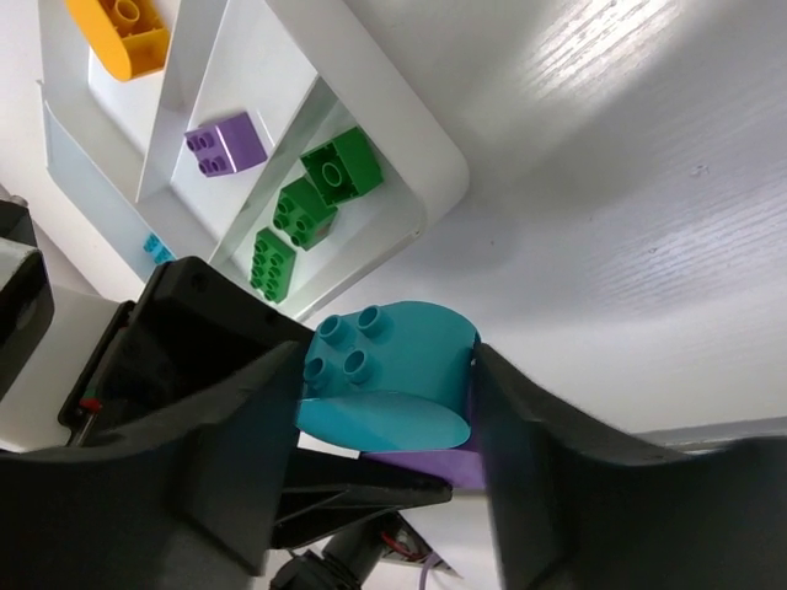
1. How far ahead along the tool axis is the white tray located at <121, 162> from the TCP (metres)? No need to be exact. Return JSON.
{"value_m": 0.26}
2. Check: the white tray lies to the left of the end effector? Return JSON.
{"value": true}
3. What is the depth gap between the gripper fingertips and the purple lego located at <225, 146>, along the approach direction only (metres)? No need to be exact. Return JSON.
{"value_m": 0.18}
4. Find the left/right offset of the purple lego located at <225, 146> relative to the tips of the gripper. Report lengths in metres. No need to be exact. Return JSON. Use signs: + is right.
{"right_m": -0.11}
